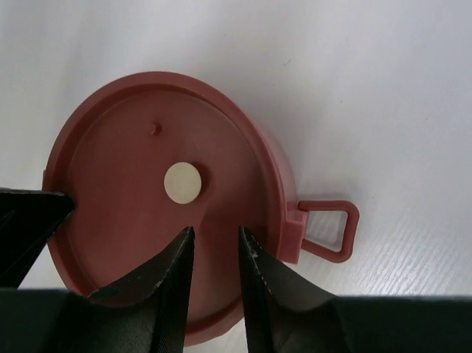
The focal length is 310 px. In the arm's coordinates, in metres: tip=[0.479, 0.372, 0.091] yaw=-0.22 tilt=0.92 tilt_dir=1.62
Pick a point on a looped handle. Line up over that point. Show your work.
Looped handle: at (306, 206)
Where the gripper would land: (218, 229)
Error right in the picture ≈ 0.040 m
Error up in the picture ≈ 0.010 m
Picture right, in the arm's axes = (cos(yaw), sin(yaw)) = (cos(-0.22), sin(-0.22)) = (0.976, -0.218)
Picture up, in the arm's axes = (-sin(yaw), cos(yaw)) = (0.218, 0.976)
Move = error right × picture right + error up × picture up = 0.040 × (0.976, -0.218) + 0.010 × (0.218, 0.976) = (0.041, 0.001) m
Target = tip + move = (0.479, 0.372) + (0.041, 0.001) = (0.520, 0.373) m
Distance to move = √(0.041² + 0.001²) = 0.041 m
Lined up before moving (within 0.02 m)? 0.041 ≥ 0.02, so no
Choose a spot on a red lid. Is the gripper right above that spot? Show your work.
Red lid: at (147, 122)
Where the gripper would land: (218, 229)
Error right in the picture ≈ -0.041 m
Error up in the picture ≈ 0.056 m
Picture right, in the arm's axes = (cos(yaw), sin(yaw)) = (cos(-0.22), sin(-0.22)) = (0.976, -0.218)
Picture up, in the arm's axes = (-sin(yaw), cos(yaw)) = (0.218, 0.976)
Move = error right × picture right + error up × picture up = -0.041 × (0.976, -0.218) + 0.056 × (0.218, 0.976) = (-0.028, 0.064) m
Target = tip + move = (0.479, 0.372) + (-0.028, 0.064) = (0.451, 0.436) m
Distance to move = √((-0.028)² + 0.064²) = 0.070 m
Lined up (within 0.02 m)? 0.070 ≥ 0.02, so no
